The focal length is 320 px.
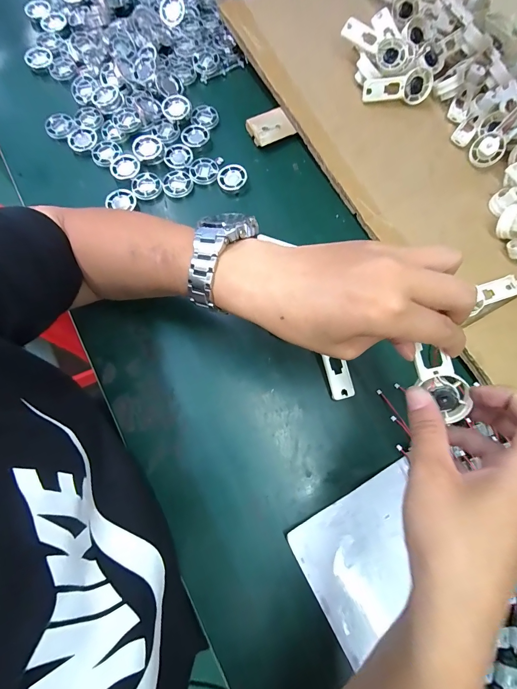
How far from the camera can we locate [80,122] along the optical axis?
1.471 feet

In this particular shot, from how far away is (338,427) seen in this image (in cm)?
35.3

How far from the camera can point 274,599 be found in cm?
31.5

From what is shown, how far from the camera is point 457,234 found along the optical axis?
0.400m

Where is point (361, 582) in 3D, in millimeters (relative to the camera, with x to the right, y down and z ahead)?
(99, 229, 309)

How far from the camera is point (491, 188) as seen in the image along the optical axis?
0.437m

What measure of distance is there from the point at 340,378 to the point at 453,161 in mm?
353

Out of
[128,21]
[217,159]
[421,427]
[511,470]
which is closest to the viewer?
[511,470]

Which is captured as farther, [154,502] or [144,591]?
[154,502]

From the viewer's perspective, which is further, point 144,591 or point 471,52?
point 471,52

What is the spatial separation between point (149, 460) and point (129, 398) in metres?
0.071

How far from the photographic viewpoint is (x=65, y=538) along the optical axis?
20.2cm

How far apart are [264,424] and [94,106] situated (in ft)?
1.623

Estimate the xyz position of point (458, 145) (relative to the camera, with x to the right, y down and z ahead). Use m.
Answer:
(0.279, -0.278, 0.448)

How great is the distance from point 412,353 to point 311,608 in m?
0.265

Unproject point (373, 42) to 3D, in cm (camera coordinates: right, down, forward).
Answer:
(15.4, -40.4, 42.8)

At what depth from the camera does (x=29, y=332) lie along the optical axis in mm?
273

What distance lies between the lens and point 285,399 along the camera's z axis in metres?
0.360

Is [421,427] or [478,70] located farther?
[478,70]

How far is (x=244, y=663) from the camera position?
0.302 m

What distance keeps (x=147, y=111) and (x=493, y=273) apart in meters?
0.503

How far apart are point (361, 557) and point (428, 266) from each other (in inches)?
11.05

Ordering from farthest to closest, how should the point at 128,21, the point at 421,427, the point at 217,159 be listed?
the point at 128,21 > the point at 217,159 > the point at 421,427
